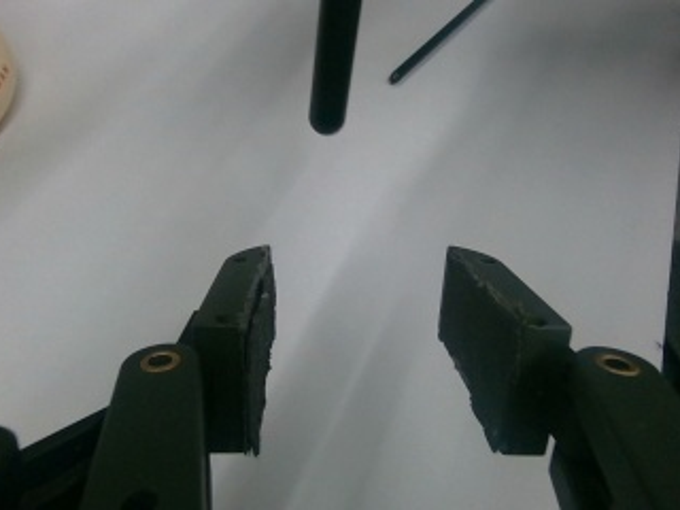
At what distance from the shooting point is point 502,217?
20.9cm

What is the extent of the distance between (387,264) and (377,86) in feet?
0.347

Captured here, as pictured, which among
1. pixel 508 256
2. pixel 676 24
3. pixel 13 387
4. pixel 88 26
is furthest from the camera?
pixel 676 24

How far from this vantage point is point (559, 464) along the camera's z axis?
7.0 cm

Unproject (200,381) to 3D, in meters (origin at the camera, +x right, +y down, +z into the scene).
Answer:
(-0.020, 0.018, 0.064)

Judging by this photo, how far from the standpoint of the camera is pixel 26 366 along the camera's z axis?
0.156m

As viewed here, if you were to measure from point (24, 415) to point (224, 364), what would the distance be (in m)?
0.122

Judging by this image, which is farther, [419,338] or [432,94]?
[432,94]

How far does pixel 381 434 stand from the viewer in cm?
15.8

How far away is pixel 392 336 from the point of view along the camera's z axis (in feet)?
0.577

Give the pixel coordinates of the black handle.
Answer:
(332, 73)

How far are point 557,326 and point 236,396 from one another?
0.169ft

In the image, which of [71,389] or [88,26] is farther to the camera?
[88,26]

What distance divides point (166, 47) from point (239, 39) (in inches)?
1.54

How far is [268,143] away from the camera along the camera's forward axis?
0.217 m

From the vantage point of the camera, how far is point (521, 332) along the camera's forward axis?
0.073 metres

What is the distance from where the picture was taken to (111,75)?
0.229 meters

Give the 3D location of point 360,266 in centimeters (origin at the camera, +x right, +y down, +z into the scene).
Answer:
(0.8, 0.5, 19.0)
